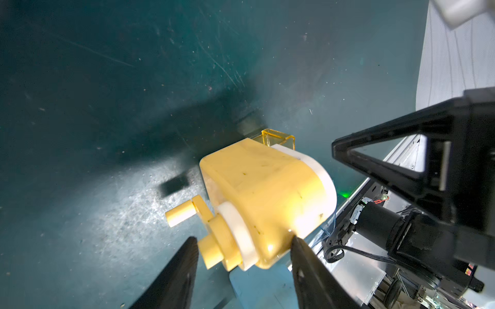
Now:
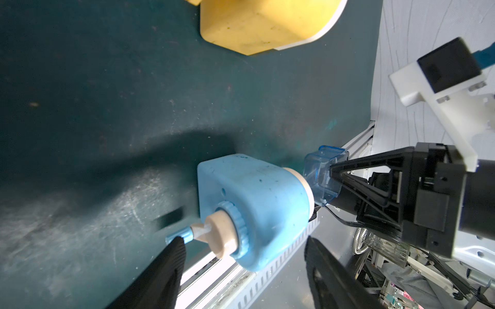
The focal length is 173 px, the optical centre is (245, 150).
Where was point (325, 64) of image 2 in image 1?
[342, 121]
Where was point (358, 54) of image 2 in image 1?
[388, 75]
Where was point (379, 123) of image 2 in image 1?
hidden
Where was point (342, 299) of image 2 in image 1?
on the gripper
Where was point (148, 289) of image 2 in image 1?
on the gripper
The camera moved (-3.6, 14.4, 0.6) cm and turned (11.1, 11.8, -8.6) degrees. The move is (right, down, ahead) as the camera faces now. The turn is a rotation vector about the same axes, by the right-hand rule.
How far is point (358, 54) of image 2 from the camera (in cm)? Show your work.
Same point in image 1: (388, 75)
Lens distortion: small, but non-square pixels can throw off triangulation
Depth ≈ 31.9 cm
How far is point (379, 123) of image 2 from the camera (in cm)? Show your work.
Same point in image 1: hidden, so can't triangulate
Depth ≈ 47.2 cm
